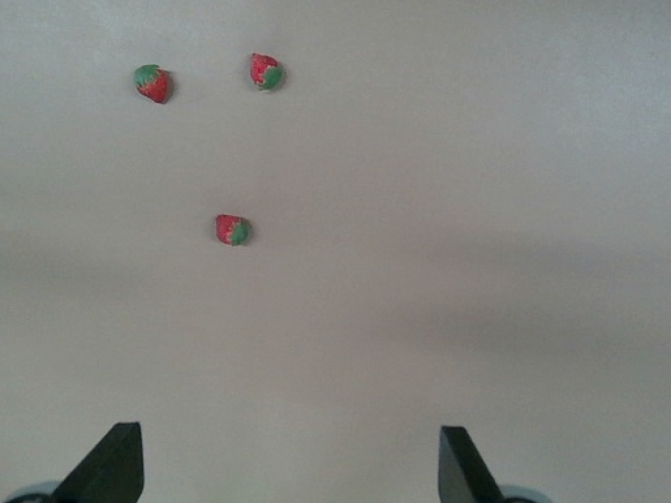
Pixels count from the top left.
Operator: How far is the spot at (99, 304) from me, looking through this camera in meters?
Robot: Approximately 0.587 m
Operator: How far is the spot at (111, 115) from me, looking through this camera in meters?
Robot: Approximately 0.530 m
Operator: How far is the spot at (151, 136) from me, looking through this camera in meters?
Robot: Approximately 0.536 m
